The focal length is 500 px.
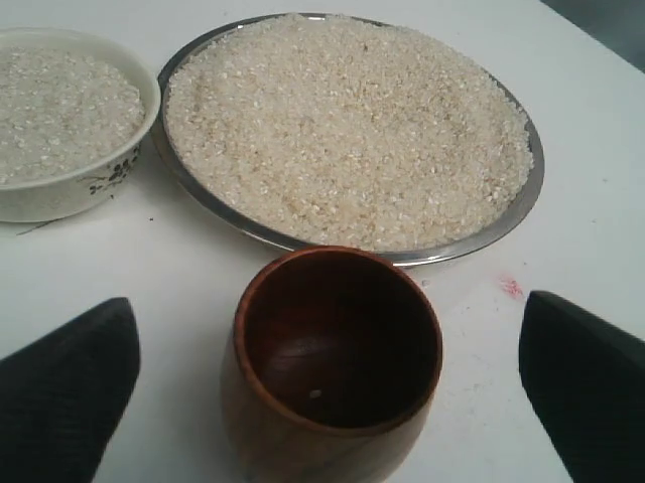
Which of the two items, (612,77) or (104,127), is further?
(612,77)

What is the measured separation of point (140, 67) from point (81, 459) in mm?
234

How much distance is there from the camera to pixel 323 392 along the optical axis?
0.649ft

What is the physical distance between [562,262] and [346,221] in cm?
13.8

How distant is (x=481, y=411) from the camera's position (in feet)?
0.74

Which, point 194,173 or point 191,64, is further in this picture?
point 191,64

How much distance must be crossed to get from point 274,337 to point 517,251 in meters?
0.17

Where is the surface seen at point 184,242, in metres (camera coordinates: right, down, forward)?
(-0.073, 0.011, 0.264)

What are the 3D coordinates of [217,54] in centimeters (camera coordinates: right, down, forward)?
(-6.6, -10.4, 31.1)

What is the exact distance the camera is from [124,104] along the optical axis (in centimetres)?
26.5

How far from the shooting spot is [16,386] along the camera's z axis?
0.07 meters

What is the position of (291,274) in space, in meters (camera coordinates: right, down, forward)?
(-0.011, 0.019, 0.176)

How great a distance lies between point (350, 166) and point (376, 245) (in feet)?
0.20

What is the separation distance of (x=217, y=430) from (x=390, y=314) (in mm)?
88

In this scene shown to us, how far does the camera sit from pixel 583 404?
87 mm

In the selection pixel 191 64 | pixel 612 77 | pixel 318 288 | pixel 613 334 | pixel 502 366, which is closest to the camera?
pixel 613 334

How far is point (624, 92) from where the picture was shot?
434mm

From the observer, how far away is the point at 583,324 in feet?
0.29

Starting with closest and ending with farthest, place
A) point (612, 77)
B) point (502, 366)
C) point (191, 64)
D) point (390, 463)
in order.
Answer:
1. point (390, 463)
2. point (502, 366)
3. point (191, 64)
4. point (612, 77)

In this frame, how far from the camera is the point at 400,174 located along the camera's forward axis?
281mm

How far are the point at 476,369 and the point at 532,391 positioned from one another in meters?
0.14

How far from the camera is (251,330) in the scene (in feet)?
0.57

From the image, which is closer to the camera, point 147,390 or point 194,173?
point 147,390
